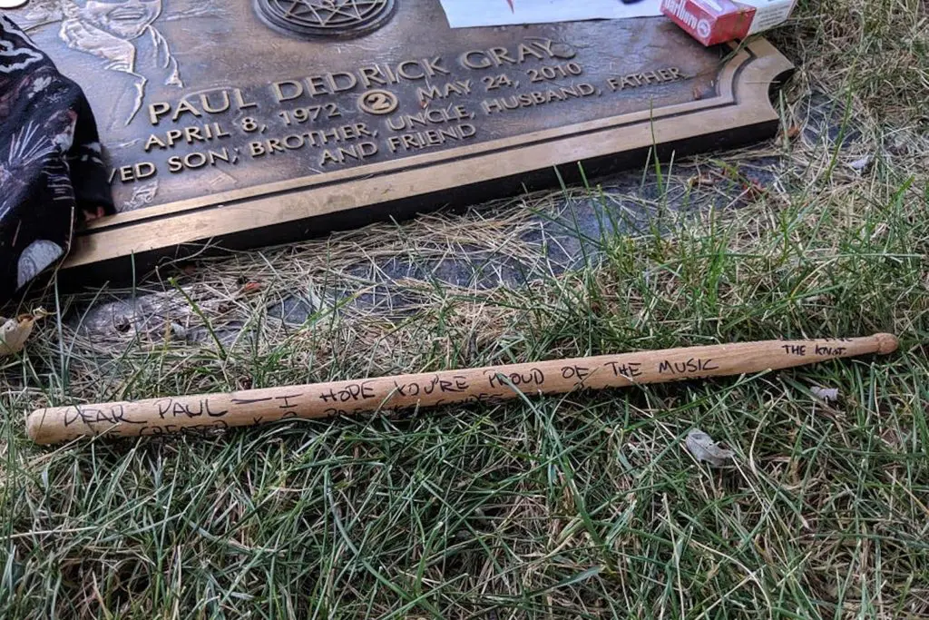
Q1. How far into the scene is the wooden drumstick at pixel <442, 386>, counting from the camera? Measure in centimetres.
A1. 50.6

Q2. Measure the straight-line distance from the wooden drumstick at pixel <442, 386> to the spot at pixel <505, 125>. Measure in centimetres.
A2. 17.7

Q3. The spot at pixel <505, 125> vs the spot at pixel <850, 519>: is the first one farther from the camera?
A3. yes

